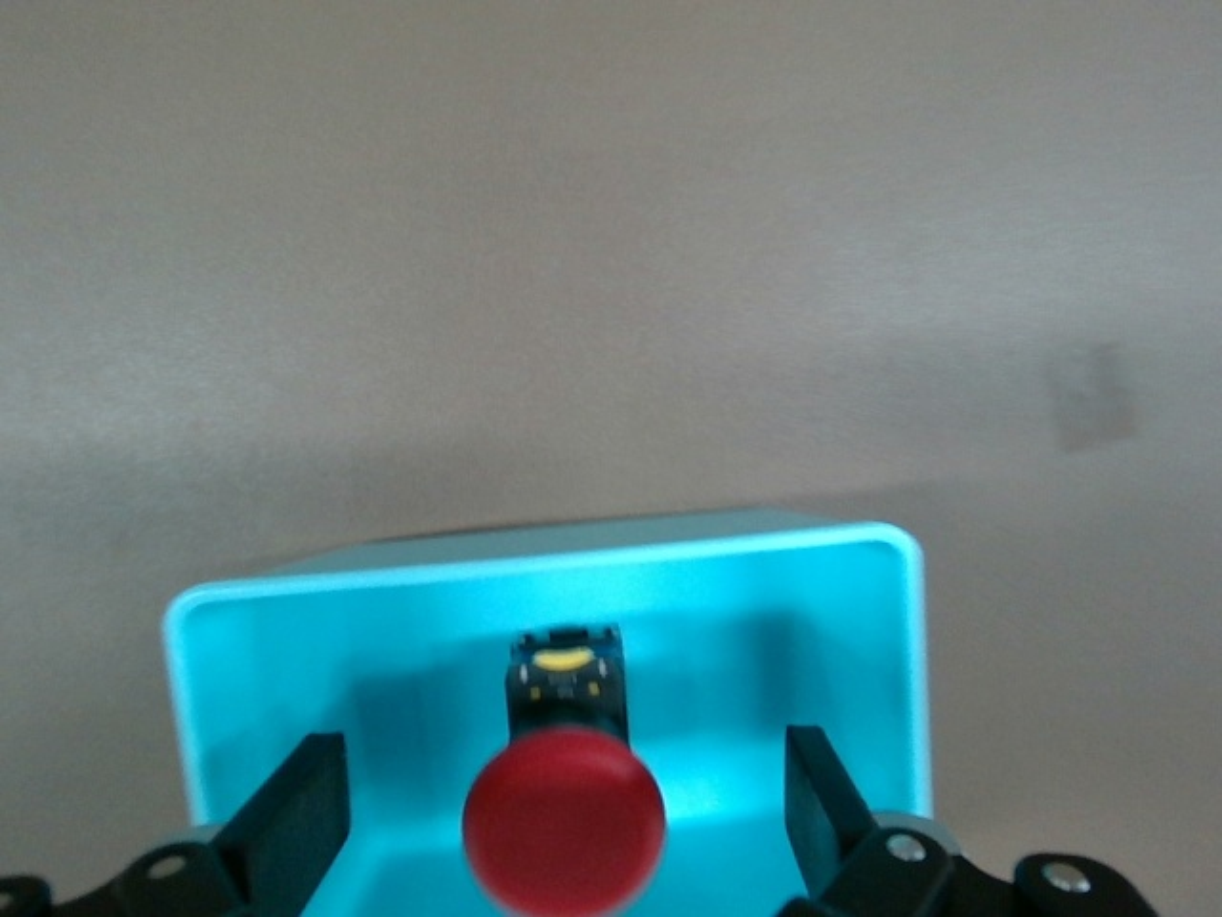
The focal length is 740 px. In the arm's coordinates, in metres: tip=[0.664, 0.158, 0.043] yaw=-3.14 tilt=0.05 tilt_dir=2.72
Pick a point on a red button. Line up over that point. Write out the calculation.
Red button: at (564, 812)
Where the gripper would land: (570, 746)
Error right in the picture ~ -0.001 m
Error up in the picture ~ 0.004 m
Picture right, in the arm's axes = (cos(yaw), sin(yaw)) = (cos(-3.14), sin(-3.14)) = (-1.000, -0.002)
Picture up, in the arm's axes = (-sin(yaw), cos(yaw)) = (0.002, -1.000)
Move = error right * picture right + error up * picture up = -0.001 * (-1.000, -0.002) + 0.004 * (0.002, -1.000) = (0.001, -0.004) m
Goal = tip + move = (0.664, 0.158) + (0.001, -0.004) = (0.665, 0.154) m
Distance to move = sqrt(0.001**2 + (-0.004)**2) = 0.004 m
Lined up before moving (within 0.02 m)? 0.004 < 0.02, so yes
